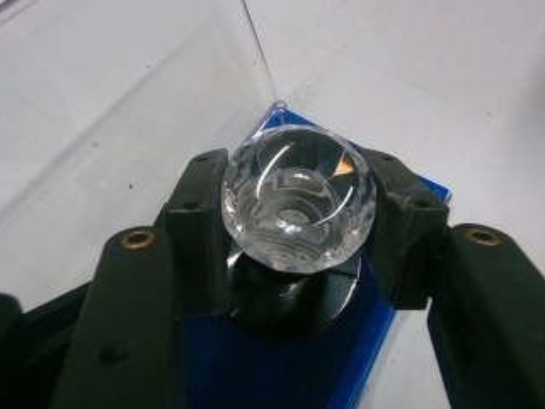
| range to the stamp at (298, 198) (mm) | 84 |
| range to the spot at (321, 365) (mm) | 121 |
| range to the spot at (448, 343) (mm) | 71 |
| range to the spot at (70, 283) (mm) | 143 |
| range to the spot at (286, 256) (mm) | 82 |
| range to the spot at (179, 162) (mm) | 170 |
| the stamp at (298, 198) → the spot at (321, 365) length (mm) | 67 |
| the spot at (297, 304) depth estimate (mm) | 107 |
